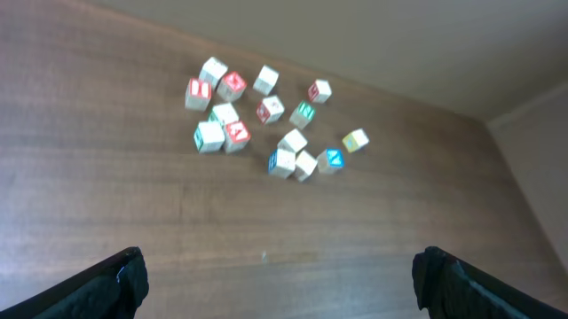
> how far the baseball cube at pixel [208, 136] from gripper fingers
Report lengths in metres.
~0.312 m.
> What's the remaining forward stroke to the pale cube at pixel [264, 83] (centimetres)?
~42.6 cm.
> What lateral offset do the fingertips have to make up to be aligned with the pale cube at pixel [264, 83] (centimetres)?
Left 3.3 cm.
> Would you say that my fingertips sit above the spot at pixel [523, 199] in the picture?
No.
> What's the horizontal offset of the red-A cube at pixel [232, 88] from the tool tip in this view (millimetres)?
Left 80 mm.
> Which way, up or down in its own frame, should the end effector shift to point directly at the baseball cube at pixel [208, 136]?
Down.
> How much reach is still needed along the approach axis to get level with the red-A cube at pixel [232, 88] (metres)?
~0.375 m.
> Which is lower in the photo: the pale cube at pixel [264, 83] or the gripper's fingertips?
The gripper's fingertips.
